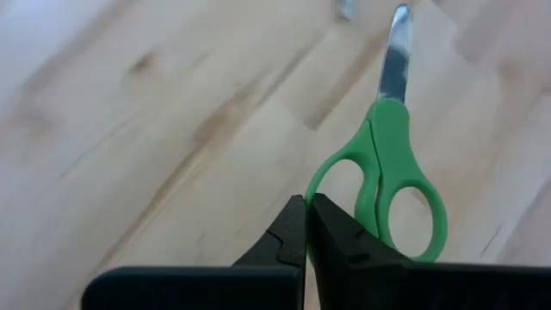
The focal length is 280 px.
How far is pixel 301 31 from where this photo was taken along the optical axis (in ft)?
0.688

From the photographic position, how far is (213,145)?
0.194 metres

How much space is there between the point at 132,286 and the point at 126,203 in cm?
17.0

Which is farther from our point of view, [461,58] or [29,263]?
[461,58]

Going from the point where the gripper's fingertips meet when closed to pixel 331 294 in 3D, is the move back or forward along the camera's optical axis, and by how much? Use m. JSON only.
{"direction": "back", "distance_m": 0.039}

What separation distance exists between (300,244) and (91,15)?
0.217m

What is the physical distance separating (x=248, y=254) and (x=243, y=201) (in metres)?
0.131

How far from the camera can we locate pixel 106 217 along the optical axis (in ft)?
0.593

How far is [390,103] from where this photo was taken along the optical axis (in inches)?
4.23

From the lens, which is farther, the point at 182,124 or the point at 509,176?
the point at 509,176

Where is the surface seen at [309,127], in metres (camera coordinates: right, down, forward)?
(0.023, -0.023, 0.204)

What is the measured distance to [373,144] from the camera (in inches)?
4.12

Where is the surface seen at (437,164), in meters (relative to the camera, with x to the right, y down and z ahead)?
(0.124, 0.005, 0.215)

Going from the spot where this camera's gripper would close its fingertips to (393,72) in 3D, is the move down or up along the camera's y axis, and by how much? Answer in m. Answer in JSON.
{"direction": "up", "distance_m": 0.055}

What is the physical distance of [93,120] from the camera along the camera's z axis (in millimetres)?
184

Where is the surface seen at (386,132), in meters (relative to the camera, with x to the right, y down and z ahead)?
(0.041, -0.010, 0.105)

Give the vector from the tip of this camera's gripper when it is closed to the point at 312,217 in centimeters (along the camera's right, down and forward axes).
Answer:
(0.1, 0.0, -2.1)

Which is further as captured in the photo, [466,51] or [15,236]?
[466,51]

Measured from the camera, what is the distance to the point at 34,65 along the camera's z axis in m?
0.182

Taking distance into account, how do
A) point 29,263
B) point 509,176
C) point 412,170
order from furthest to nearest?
point 509,176
point 29,263
point 412,170

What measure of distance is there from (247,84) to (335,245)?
158 millimetres

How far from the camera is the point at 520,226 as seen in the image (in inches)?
8.63

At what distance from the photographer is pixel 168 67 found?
19.4 centimetres

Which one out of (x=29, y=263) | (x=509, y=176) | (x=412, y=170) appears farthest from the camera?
(x=509, y=176)

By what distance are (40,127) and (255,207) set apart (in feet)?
0.490

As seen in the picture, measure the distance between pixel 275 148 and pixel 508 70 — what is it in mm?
207

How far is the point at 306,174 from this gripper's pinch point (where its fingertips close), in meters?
0.092
